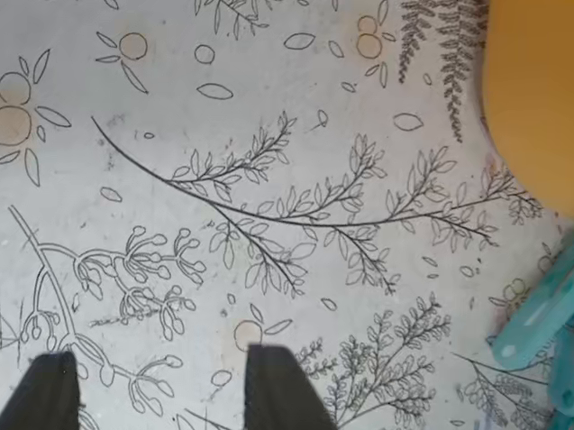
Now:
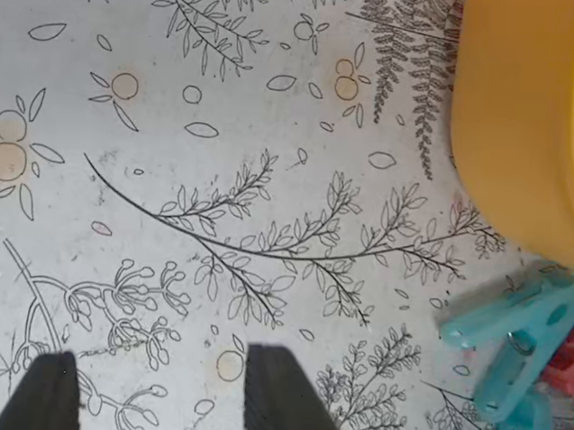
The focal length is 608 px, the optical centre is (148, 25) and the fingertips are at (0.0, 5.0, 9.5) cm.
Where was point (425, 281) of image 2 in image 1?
[455, 249]
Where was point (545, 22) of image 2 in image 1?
out of view
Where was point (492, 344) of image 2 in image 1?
[528, 314]
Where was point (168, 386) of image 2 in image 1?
[184, 356]
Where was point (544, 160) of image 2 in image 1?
out of view
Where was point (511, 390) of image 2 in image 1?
[548, 362]
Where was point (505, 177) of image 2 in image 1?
[541, 137]
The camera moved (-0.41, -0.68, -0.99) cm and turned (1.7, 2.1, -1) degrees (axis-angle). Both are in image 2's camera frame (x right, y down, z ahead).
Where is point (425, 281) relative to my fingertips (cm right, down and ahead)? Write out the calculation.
In image 1: (455, 249)
Lens distortion: small, but non-square pixels can throw off triangulation
Depth by eye ≈ 21.0 cm
Right of the camera ≈ 9.6 cm
Down from the camera ≈ 8.3 cm
Offset = (right, down, depth) - fingertips = (9.6, 8.3, 21.0) - (0.0, 5.0, 9.5) = (9.6, 3.3, 11.5) cm
Would the fingertips close on that exact spot? no
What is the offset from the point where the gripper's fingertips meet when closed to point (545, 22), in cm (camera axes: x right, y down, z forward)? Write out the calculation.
In image 1: out of view, so can't triangulate
Depth by eye ≈ 17.5 cm
Right of the camera = (x - centre x) × depth / focal length = (545 - 148) × 17.5 / 608 = 11.4 cm
Down from the camera = (y - centre y) × depth / focal length = (22 - 25) × 17.5 / 608 = -0.1 cm
Offset = (right, down, depth) - fingertips = (11.4, -0.1, 17.5) - (0.0, 5.0, 9.5) = (11.4, -5.1, 8.0) cm
Would the fingertips close on that exact spot? no
